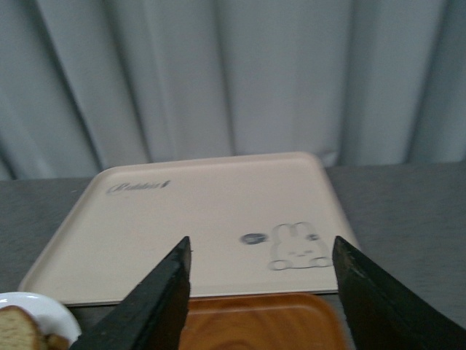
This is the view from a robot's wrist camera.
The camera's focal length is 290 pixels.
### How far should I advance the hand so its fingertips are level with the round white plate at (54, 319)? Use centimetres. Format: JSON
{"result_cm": 9.0}

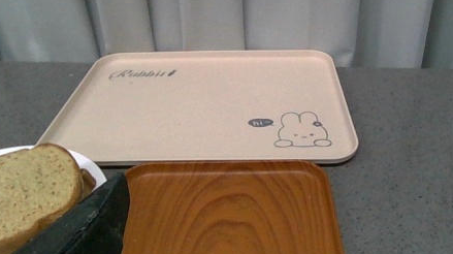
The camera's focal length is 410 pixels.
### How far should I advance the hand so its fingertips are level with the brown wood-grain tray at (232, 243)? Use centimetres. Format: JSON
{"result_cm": 17.5}

